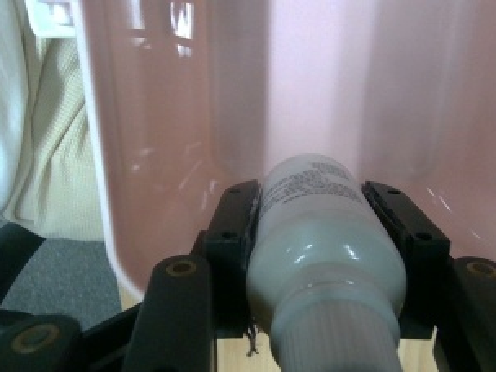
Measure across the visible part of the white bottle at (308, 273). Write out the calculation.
True size ~ 3.1 cm
Edges: (248, 273), (403, 273)
Apparent size = 403 - 248 = 155 px
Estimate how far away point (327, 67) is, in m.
0.20
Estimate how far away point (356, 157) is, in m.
0.22
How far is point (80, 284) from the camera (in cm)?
102.0
